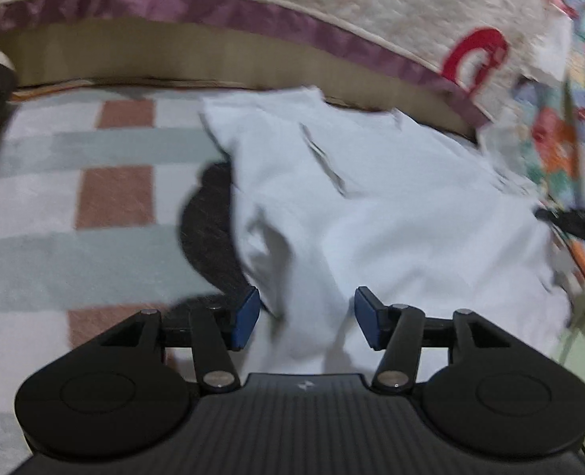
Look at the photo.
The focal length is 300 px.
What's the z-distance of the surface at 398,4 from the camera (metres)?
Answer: around 0.328 m
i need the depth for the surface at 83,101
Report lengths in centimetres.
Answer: around 26.6 cm
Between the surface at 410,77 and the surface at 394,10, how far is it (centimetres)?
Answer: around 14.0 cm
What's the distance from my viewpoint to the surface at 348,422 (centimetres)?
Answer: around 4.8 cm
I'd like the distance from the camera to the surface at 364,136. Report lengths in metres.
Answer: around 0.399 m
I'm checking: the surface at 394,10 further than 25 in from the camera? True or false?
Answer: false
